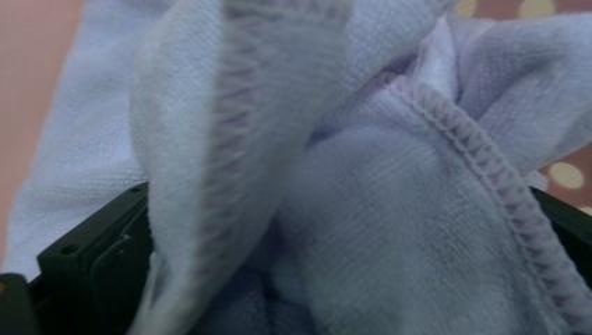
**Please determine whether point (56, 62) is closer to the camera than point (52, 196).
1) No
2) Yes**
1) No

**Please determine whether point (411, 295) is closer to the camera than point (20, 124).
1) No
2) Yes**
2) Yes

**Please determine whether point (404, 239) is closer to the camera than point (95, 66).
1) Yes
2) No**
1) Yes

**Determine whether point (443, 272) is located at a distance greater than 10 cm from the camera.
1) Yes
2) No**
2) No

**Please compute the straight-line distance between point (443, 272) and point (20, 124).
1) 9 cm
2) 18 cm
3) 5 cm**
2) 18 cm

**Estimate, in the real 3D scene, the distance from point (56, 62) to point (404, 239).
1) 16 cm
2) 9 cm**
1) 16 cm

